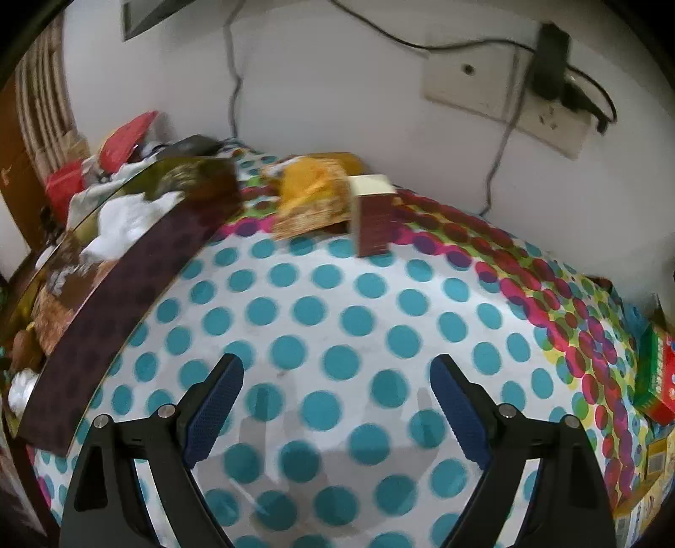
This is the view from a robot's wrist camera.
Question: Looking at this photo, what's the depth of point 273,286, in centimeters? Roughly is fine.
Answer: Roughly 20 cm.

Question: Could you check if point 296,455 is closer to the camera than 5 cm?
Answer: No.

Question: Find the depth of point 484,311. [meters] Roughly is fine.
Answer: Roughly 0.18 m.

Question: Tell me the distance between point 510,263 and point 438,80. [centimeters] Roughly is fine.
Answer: Roughly 20 cm.

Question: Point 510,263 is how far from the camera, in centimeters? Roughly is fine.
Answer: Roughly 21 cm.

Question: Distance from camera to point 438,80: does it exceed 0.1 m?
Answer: Yes.

